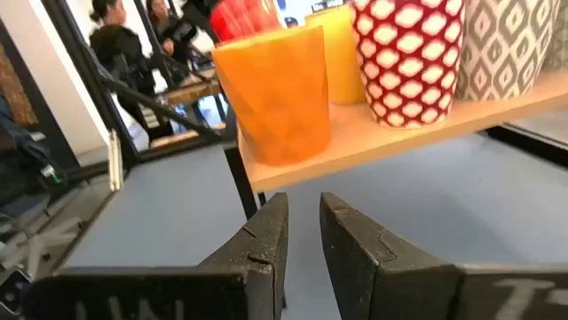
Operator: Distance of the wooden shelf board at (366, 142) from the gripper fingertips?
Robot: 140 millimeters
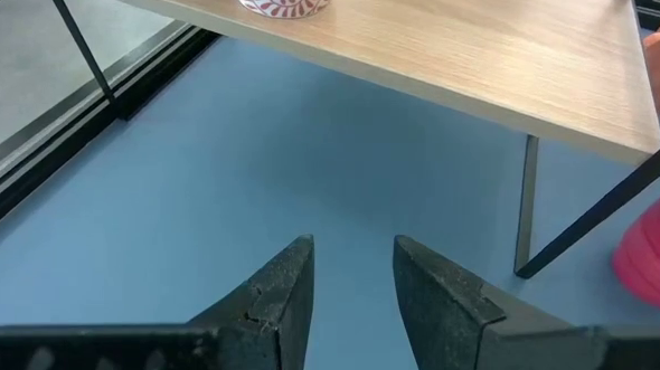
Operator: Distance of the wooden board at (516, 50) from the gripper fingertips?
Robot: 191 millimeters
